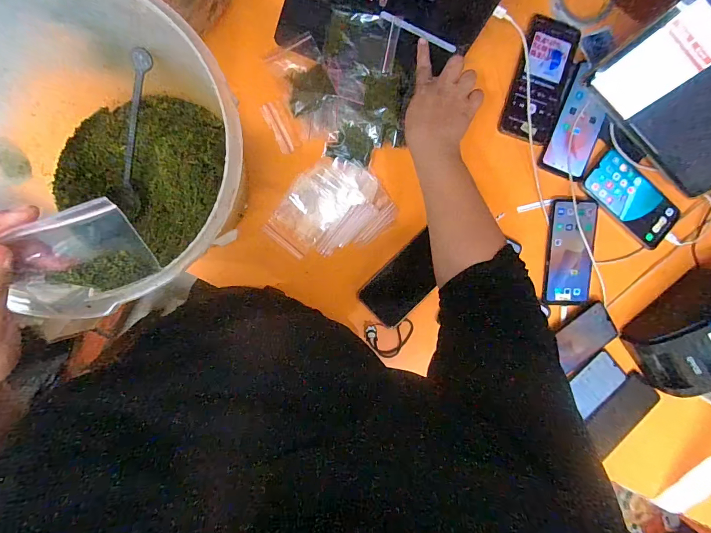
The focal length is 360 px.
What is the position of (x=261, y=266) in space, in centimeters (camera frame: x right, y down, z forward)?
(-13.3, 0.0, 51.8)

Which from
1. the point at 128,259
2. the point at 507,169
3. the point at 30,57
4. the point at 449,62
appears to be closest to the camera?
the point at 128,259

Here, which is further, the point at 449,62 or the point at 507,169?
the point at 507,169

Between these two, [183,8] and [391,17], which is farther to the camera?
[391,17]

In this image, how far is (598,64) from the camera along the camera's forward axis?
519 millimetres

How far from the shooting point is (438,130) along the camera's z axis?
0.451 metres

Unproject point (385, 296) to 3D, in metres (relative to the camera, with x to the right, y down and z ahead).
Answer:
(0.046, 0.045, 0.547)

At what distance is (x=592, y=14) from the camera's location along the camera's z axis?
1.779ft

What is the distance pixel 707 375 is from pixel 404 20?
71.6cm

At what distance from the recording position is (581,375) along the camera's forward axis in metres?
0.592

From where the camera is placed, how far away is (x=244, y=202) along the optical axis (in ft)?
1.670

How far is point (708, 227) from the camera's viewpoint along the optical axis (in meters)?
0.596

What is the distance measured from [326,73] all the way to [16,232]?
0.412 meters

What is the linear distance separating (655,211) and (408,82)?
0.440 metres

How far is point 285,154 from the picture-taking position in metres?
0.514

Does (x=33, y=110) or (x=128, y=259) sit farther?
(x=33, y=110)

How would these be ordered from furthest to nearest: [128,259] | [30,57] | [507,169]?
1. [507,169]
2. [30,57]
3. [128,259]

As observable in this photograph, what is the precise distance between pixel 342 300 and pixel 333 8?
1.296ft

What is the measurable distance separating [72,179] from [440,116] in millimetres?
446

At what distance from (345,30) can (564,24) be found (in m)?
0.312

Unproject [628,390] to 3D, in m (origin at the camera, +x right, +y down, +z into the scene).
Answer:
(0.501, 0.227, 0.669)

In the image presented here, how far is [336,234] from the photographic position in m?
0.533

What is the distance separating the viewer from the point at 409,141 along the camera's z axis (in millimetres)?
466
